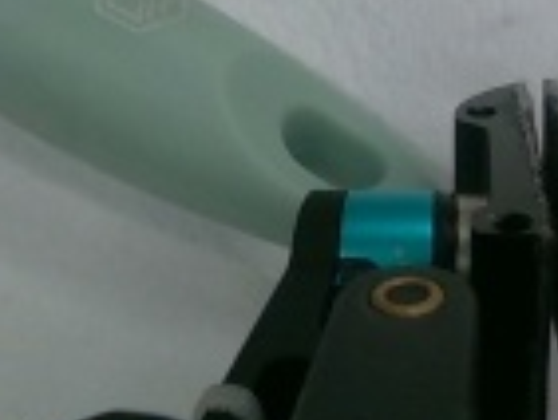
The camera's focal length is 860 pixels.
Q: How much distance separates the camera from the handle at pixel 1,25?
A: 11.9 centimetres
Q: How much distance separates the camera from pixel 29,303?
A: 12.2 centimetres
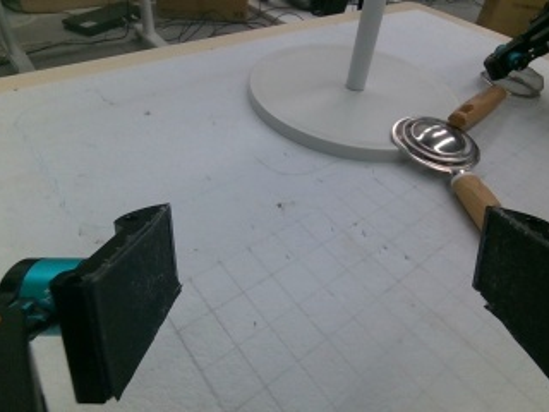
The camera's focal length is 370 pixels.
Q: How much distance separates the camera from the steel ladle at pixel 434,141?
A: 29.7 centimetres
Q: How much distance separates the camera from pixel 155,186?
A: 26.1 centimetres
